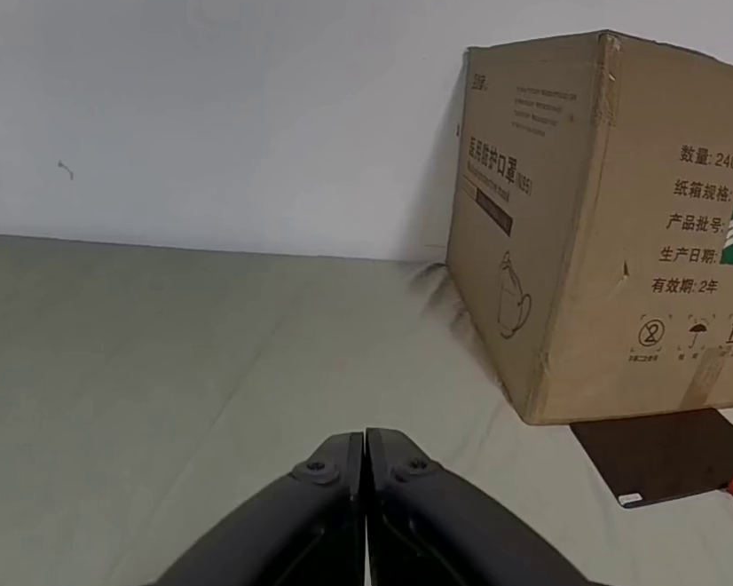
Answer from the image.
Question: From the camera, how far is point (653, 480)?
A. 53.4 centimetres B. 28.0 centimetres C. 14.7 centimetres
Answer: A

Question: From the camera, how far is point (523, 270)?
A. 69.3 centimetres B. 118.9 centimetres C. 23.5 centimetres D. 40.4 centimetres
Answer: A

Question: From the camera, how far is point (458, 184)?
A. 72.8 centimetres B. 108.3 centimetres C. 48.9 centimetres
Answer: B

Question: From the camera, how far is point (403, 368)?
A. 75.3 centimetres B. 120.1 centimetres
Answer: A

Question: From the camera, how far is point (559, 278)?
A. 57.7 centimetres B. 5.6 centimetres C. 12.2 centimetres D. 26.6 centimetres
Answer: A

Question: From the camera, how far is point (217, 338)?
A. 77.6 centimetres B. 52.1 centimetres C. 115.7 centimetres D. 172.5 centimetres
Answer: A

